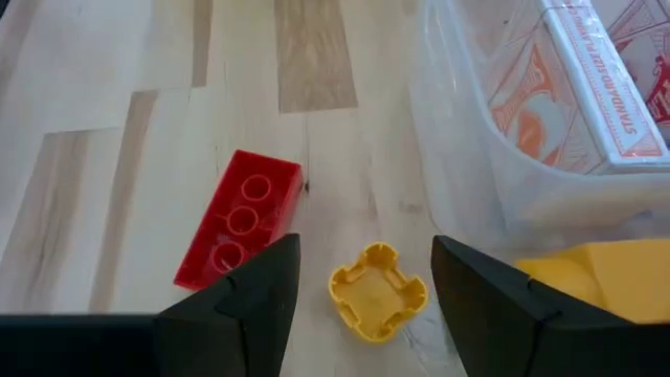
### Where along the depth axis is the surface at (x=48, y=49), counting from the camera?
About 21.9 cm.

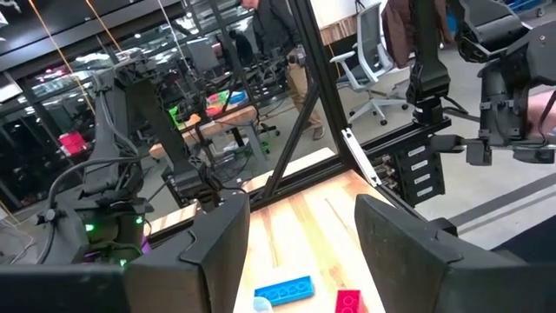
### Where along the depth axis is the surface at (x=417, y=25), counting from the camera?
About 59.6 cm.

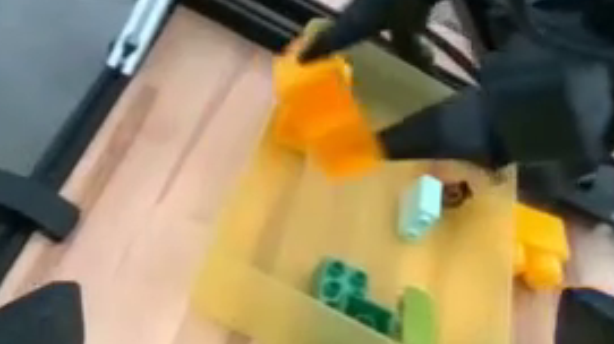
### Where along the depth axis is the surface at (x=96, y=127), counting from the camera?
About 48.8 cm.

